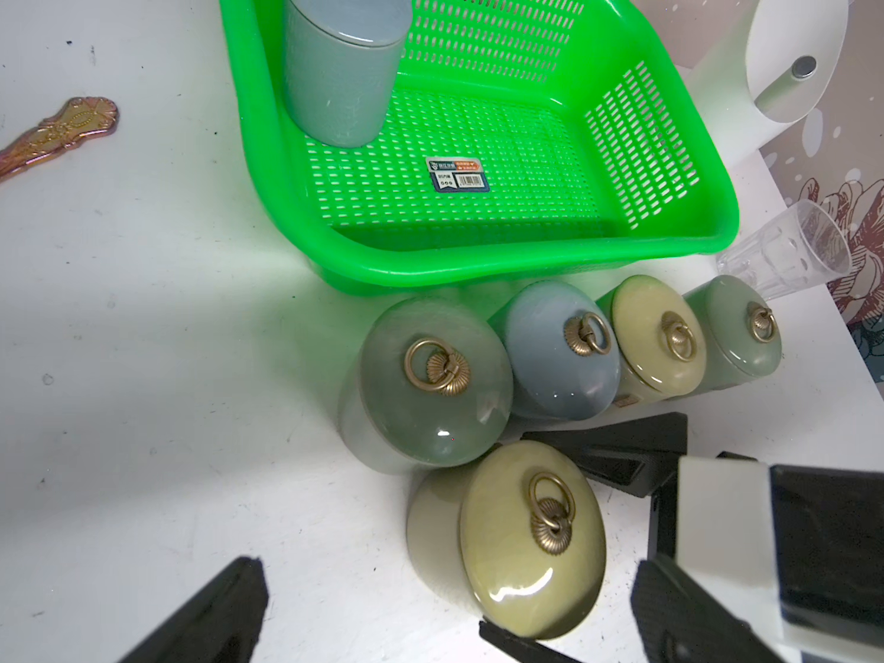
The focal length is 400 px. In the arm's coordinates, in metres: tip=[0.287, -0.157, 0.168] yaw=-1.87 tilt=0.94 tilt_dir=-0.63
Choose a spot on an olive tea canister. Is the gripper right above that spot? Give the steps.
Olive tea canister: at (504, 517)
Spot straight below the gripper: (343, 545)
Offset right in the image ≈ 0.053 m
Offset up in the image ≈ 0.012 m
Image right, in the arm's axes = (cos(yaw), sin(yaw)) = (cos(-1.87), sin(-1.87)) = (-0.295, -0.956)
Image up, in the arm's axes = (-sin(yaw), cos(yaw)) = (0.956, -0.295)
Move = offset right * image right + offset up * image up = 0.053 * (-0.295, -0.956) + 0.012 * (0.956, -0.295) = (-0.004, -0.054) m
Target = tip + move = (0.287, -0.157) + (-0.004, -0.054) = (0.283, -0.211) m
Distance to move = sqrt((-0.004)^2 + (-0.054)^2) = 0.054 m
Lined up (within 0.02 m)? 0.054 >= 0.02, so no
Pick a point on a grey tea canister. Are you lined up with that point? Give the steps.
Grey tea canister: at (343, 35)
Spot straight below the gripper: (343, 545)
Offset right in the image ≈ -0.040 m
Offset up in the image ≈ 0.259 m
Image right, in the arm's axes = (cos(yaw), sin(yaw)) = (cos(-1.87), sin(-1.87)) = (-0.295, -0.956)
Image up, in the arm's axes = (-sin(yaw), cos(yaw)) = (0.956, -0.295)
Move = offset right * image right + offset up * image up = -0.040 * (-0.295, -0.956) + 0.259 * (0.956, -0.295) = (0.259, -0.038) m
Target = tip + move = (0.287, -0.157) + (0.259, -0.038) = (0.546, -0.195) m
Distance to move = sqrt(0.259^2 + (-0.038)^2) = 0.262 m
Lined up (within 0.02 m)? 0.262 >= 0.02, so no
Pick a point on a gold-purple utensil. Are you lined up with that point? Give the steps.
Gold-purple utensil: at (87, 119)
Spot straight below the gripper: (343, 545)
Offset right in the image ≈ -0.180 m
Offset up in the image ≈ 0.229 m
Image right, in the arm's axes = (cos(yaw), sin(yaw)) = (cos(-1.87), sin(-1.87)) = (-0.295, -0.956)
Image up, in the arm's axes = (-sin(yaw), cos(yaw)) = (0.956, -0.295)
Move = offset right * image right + offset up * image up = -0.180 * (-0.295, -0.956) + 0.229 * (0.956, -0.295) = (0.272, 0.105) m
Target = tip + move = (0.287, -0.157) + (0.272, 0.105) = (0.559, -0.052) m
Distance to move = sqrt(0.272^2 + 0.105^2) = 0.292 m
Lined up (within 0.02 m)? 0.292 >= 0.02, so no
